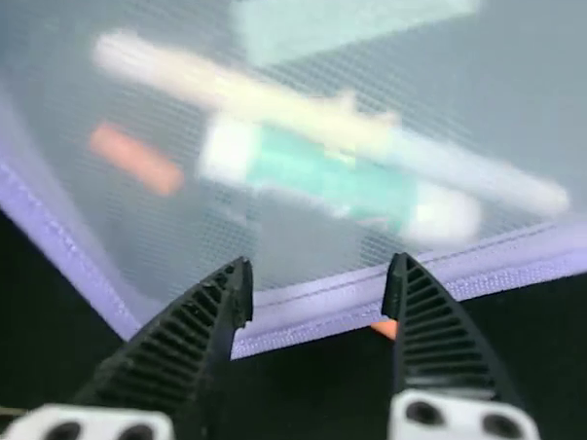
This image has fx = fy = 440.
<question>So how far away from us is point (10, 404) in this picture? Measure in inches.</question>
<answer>6.3 inches</answer>
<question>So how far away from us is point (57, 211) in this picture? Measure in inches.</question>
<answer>5.3 inches</answer>
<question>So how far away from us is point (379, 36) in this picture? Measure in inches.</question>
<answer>4.9 inches</answer>
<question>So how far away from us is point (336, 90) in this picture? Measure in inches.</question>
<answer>5.1 inches</answer>
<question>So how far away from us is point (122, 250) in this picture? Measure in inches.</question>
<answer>5.6 inches</answer>
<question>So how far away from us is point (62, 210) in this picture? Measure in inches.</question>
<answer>5.3 inches</answer>
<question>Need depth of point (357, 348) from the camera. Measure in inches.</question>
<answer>6.4 inches</answer>
